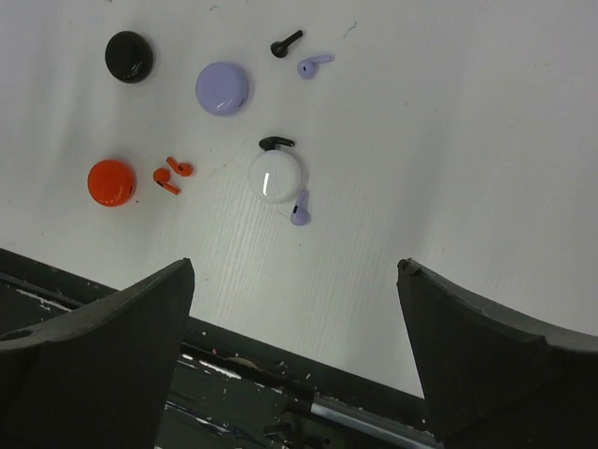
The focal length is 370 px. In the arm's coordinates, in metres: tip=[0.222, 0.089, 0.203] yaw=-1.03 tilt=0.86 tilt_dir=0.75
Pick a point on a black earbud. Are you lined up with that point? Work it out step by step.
Black earbud: at (278, 49)
Spot straight below the gripper: (344, 232)
Gap right in the image ≈ -0.059 m
Gap up in the image ≈ 0.167 m
Image right, in the arm's axes = (cos(yaw), sin(yaw)) = (cos(-1.03), sin(-1.03)) = (0.515, -0.857)
Image up, in the arm's axes = (-sin(yaw), cos(yaw)) = (0.857, 0.515)
Move = gap right · image right + gap up · image up = -0.059 · (0.515, -0.857) + 0.167 · (0.857, 0.515) = (0.113, 0.137) m
Goal = tip + move = (0.222, 0.089) + (0.113, 0.137) = (0.335, 0.226) m
Distance to move = √(0.113² + 0.137²) = 0.178 m
Lined up (within 0.02 m)? 0.178 ≥ 0.02, so no
